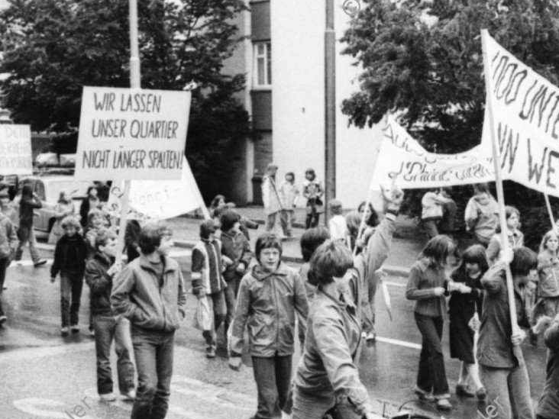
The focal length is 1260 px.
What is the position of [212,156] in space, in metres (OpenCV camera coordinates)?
(-1.90, -1.54, 36.71)

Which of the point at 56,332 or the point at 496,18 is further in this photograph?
the point at 496,18

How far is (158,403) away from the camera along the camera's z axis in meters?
9.48

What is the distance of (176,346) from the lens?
1434 centimetres

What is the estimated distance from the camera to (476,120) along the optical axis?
24.8 m

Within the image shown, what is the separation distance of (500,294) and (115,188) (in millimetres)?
5435

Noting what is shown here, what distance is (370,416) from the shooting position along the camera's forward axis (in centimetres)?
632

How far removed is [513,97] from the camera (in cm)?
927

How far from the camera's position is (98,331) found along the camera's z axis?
456 inches

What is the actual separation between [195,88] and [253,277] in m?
28.0

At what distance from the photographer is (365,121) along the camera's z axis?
89.7 feet

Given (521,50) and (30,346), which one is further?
(521,50)

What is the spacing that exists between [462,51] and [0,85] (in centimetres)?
1794

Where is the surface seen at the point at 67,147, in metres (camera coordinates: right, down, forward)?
(-6.31, -1.86, 38.85)

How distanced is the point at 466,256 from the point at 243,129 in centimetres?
2739

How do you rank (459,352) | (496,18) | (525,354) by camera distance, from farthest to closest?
1. (496,18)
2. (525,354)
3. (459,352)

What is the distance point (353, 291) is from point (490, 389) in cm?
255

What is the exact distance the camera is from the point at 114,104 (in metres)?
12.3

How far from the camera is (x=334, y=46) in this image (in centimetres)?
2299

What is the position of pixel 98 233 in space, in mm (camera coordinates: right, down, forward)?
(-1726, 227, 12382)

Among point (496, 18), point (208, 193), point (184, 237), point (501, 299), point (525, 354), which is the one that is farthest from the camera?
point (208, 193)

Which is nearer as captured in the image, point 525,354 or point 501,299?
point 501,299

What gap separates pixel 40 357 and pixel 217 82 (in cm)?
2320
